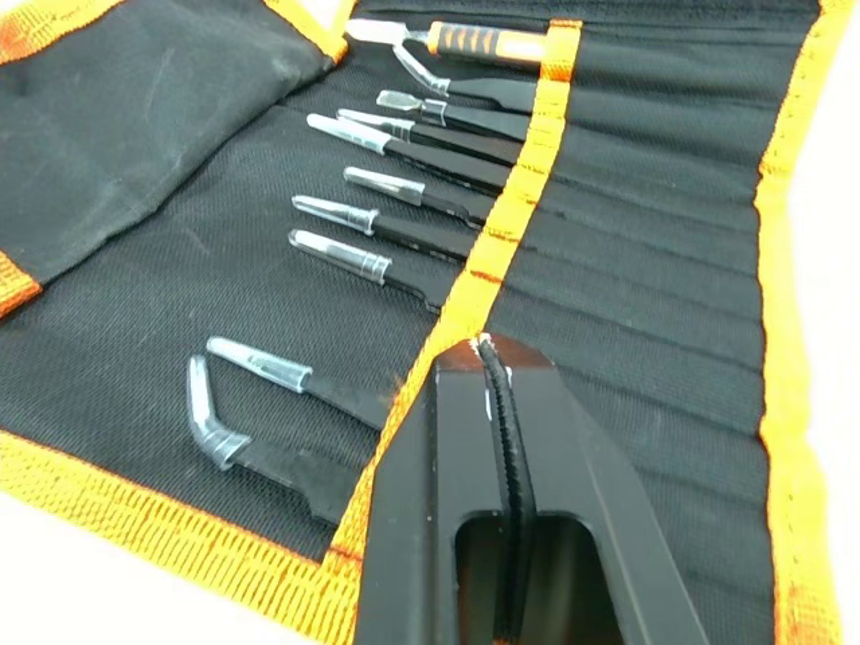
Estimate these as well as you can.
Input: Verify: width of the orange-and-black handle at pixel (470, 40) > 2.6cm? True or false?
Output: false
